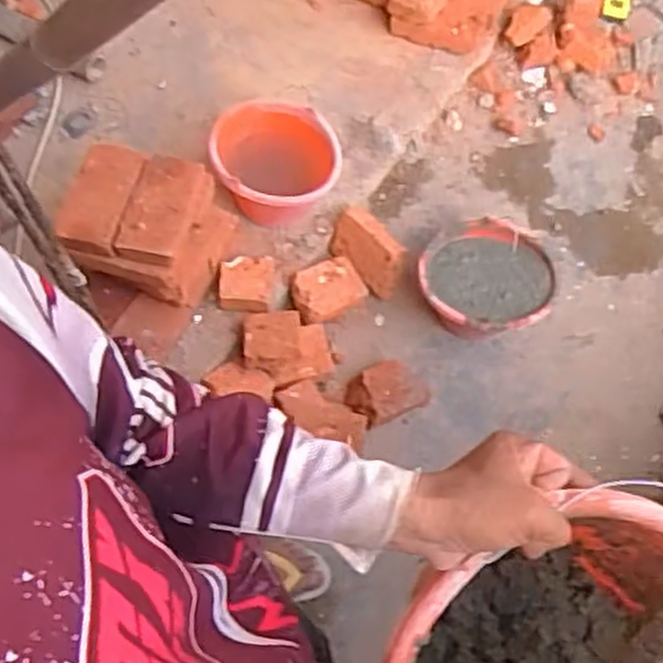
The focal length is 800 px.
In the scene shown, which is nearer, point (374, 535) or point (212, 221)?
point (374, 535)

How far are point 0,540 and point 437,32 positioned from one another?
6.221 feet

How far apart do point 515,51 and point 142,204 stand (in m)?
1.121

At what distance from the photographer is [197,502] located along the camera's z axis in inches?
19.64

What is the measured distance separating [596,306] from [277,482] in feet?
4.588

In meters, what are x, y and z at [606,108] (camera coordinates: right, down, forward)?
(0.666, -0.538, 1.959)

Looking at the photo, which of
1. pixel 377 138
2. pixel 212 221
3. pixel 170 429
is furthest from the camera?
pixel 377 138

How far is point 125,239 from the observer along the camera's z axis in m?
1.397

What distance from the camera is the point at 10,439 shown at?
0.267 meters

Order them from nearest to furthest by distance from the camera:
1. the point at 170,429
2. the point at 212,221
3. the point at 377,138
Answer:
the point at 170,429
the point at 212,221
the point at 377,138

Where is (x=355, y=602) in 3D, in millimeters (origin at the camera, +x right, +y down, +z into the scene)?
(45, 497, 1448)

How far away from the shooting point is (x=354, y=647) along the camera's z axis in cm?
142.0

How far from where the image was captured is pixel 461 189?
1.870 m

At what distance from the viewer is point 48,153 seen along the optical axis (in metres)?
1.870

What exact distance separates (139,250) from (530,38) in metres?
1.195

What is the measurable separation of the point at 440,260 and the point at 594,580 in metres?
1.025

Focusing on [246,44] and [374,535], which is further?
[246,44]

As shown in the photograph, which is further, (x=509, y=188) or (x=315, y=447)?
(x=509, y=188)

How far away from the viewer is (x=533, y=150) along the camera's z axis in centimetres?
193.6

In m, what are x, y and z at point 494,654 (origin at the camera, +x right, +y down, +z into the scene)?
(0.122, 0.243, 0.594)

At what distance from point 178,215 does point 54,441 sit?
3.814 ft

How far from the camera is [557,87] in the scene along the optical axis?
6.539 ft

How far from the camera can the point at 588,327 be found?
1.707 metres
